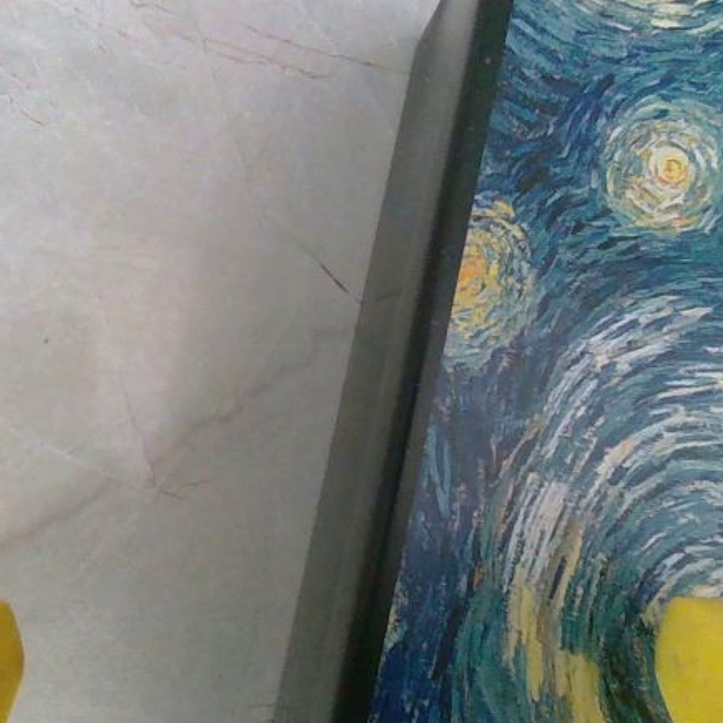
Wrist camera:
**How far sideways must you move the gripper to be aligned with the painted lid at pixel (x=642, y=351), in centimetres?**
4.7 cm right

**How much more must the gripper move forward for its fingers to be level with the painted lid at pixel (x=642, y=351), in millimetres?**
approximately 25 mm

